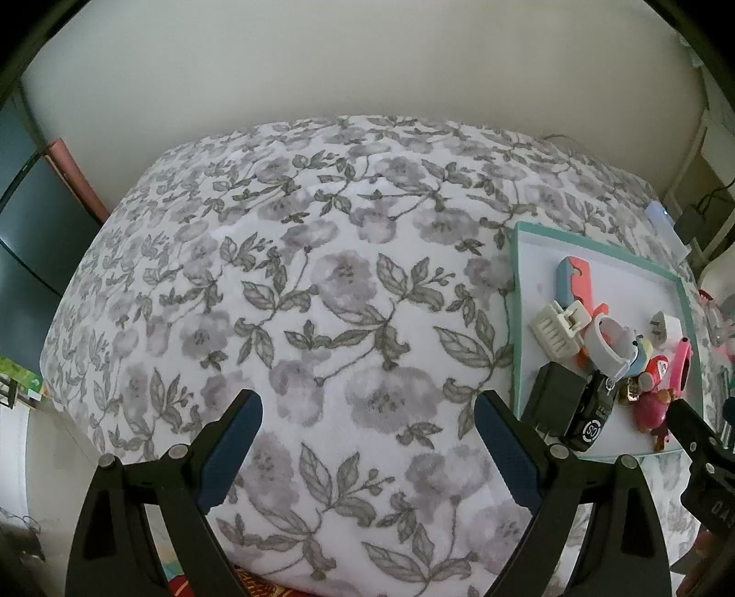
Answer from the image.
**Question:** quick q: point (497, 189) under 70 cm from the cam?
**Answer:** Yes.

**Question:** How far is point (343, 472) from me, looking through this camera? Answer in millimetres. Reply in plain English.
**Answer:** Measured from the camera, point (343, 472) is 203 mm away.

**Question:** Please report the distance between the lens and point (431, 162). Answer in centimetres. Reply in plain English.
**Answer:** The distance between the lens and point (431, 162) is 36.3 cm.

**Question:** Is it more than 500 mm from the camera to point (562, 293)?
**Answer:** No.

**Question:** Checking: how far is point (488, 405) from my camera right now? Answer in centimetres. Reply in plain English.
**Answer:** Seen from the camera, point (488, 405) lies at a depth of 9.8 cm.

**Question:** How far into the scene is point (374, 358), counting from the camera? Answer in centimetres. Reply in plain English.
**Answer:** In camera coordinates, point (374, 358) has a depth of 24.5 cm.

